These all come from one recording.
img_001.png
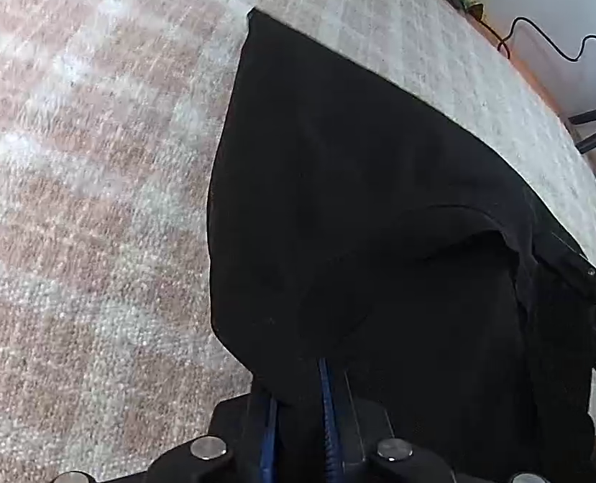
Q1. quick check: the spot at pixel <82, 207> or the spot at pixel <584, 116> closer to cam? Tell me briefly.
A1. Going with the spot at pixel <82, 207>.

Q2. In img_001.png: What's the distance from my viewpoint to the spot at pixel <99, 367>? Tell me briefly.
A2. Close to 0.104 m.

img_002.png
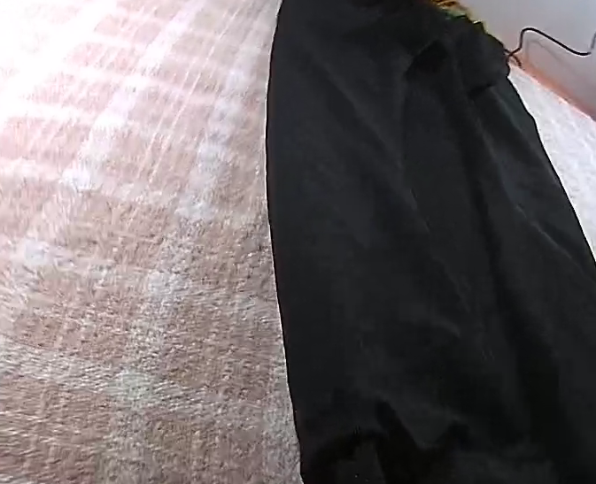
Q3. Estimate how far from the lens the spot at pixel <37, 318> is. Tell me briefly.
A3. Estimated at 0.159 m.

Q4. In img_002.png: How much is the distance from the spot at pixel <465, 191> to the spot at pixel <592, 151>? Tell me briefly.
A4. The distance is about 0.313 m.

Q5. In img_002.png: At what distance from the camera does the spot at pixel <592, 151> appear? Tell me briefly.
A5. 0.516 m.

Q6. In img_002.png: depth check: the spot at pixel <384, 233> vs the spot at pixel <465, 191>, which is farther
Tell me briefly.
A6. Probably the spot at pixel <465, 191>.

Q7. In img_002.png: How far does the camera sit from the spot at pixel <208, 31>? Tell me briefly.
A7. Around 0.324 m.

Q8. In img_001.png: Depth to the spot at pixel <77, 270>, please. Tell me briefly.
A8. Looks like 0.109 m.

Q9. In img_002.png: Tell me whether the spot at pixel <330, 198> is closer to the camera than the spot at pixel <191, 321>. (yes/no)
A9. No

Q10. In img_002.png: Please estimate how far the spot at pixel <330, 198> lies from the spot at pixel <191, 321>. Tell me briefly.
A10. About 0.085 m.

